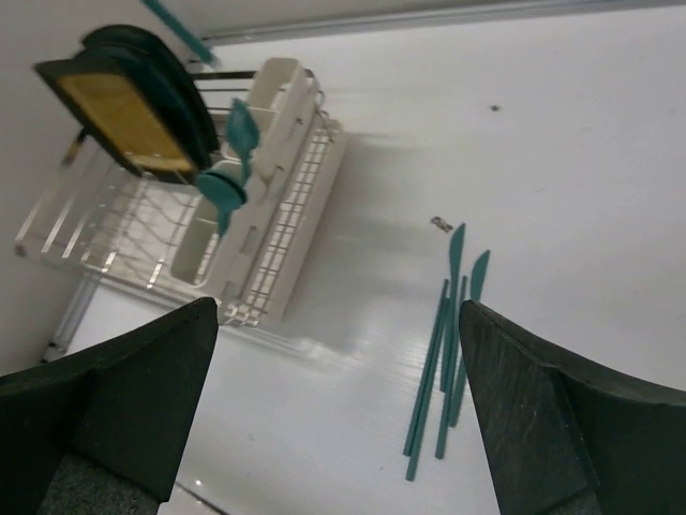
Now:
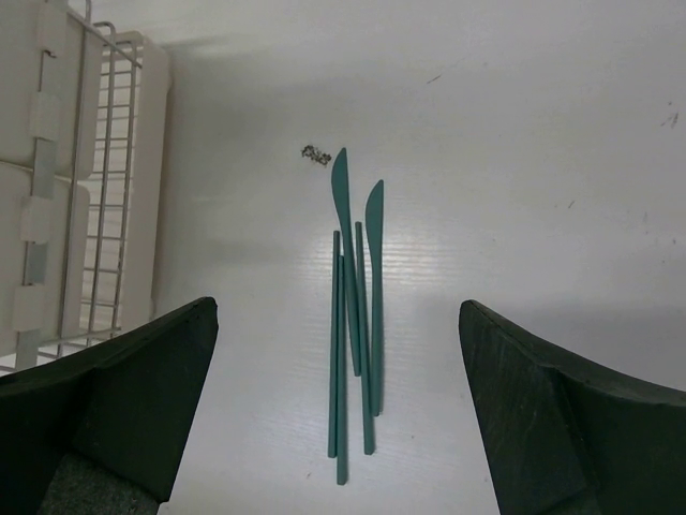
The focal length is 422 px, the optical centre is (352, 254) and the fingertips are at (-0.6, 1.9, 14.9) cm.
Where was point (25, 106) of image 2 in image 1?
[278, 147]
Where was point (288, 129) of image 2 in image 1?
[423, 202]
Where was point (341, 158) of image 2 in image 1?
[460, 229]
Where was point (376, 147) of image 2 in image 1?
[488, 227]
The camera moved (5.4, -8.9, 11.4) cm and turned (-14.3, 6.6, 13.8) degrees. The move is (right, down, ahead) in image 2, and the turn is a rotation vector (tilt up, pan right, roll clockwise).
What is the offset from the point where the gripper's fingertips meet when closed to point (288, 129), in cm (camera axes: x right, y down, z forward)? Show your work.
In image 1: (423, 202)
Lens distortion: small
Without the rotation = (423, 202) rotated by (14.3, -6.6, -13.8) degrees = (349, 81)
Disparity in x = 349 - 288 = 61 px
Pixels from centre = 349 - 352 = -3 px
Depth = (focal length · move right - pixels from centre · move ahead) / disparity = (422 · 5.4 - (-3) · 11.4) / 61 = (2278.8 - (-34.2)) / 61 = 2313 / 61 = 37.9 cm
Right of the camera = (x - centre x) · depth / focal length = (288 - 352) · 37.9 / 422 = -5.7 cm
Down from the camera = (y - centre y) · depth / focal length = (129 - 254) · 37.9 / 422 = -11.2 cm
From the fingertips = (right, down, depth) - fingertips = (-5.7, -11.2, 37.9) - (-0.6, 1.9, 14.9) = (-5.1, -13.1, 23.0) cm
Between the fingers? no
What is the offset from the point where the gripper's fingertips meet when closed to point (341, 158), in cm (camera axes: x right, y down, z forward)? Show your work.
In image 1: (460, 229)
Lens distortion: small
Without the rotation = (460, 229) rotated by (14.3, -6.6, -13.8) degrees = (392, 102)
Disparity in y = 102 - 158 = -56 px
Pixels from centre = 102 - 254 = -152 px
Depth = (focal length · move down - pixels from centre · move ahead) / disparity = (422 · (-8.9) - (-152) · 11.4) / (-56) = (-3755.8 - (-1732.8)) / (-56) = -2023 / (-56) = 36.1 cm
Right of the camera = (x - centre x) · depth / focal length = (341 - 352) · 36.1 / 422 = -0.9 cm
Down from the camera = (y - centre y) · depth / focal length = (158 - 254) · 36.1 / 422 = -8.2 cm
From the fingertips = (right, down, depth) - fingertips = (-0.9, -8.2, 36.1) - (-0.6, 1.9, 14.9) = (-0.3, -10.1, 21.2) cm
Between the fingers? no
